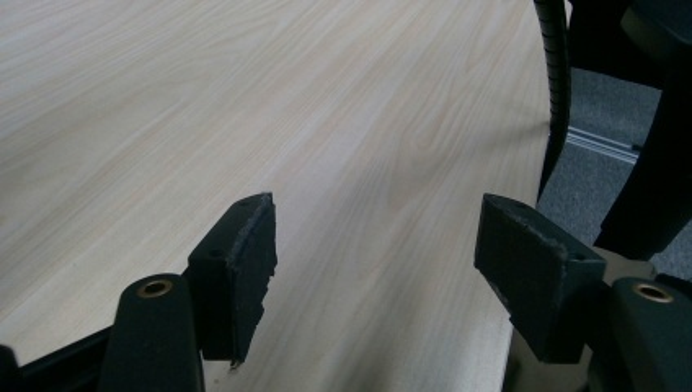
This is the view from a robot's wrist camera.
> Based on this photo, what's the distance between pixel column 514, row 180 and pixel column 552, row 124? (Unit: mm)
68 millimeters.
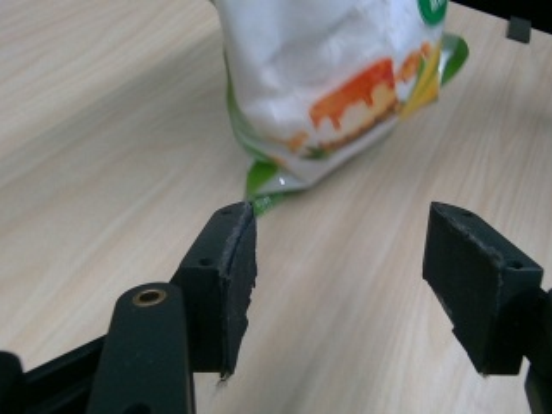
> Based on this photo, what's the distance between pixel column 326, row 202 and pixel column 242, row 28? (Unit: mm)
98 millimeters.
